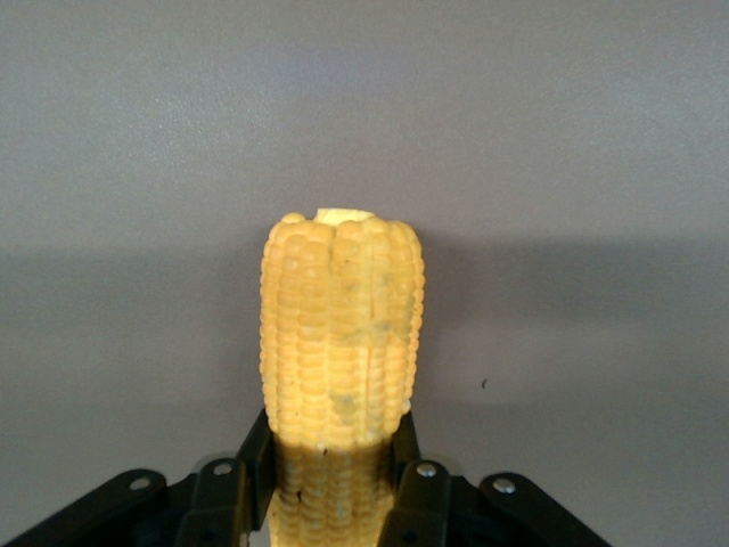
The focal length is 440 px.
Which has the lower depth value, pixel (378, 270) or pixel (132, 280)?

pixel (378, 270)

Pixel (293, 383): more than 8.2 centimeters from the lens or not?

yep

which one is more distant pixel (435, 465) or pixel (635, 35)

pixel (635, 35)

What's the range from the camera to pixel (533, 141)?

15.0 centimeters

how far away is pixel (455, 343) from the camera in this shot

16.3 centimeters

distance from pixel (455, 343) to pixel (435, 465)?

5.4 centimeters

